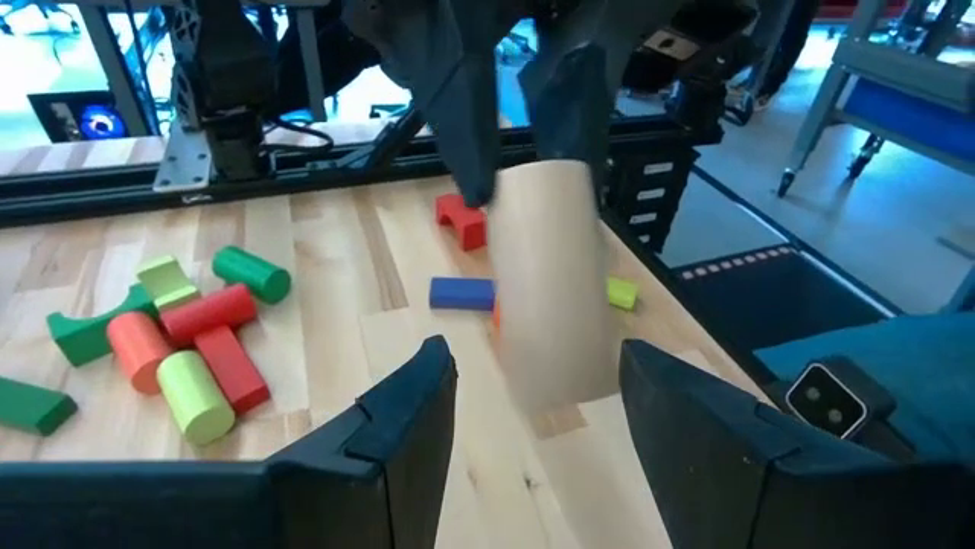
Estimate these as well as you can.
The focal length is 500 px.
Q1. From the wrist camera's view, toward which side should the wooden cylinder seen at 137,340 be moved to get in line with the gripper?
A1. right

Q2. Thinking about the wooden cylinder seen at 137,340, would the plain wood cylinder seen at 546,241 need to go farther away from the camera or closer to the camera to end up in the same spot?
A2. farther

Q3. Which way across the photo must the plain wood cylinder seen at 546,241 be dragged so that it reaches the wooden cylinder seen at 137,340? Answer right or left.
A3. left

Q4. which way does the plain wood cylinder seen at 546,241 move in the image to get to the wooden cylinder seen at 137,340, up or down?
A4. down

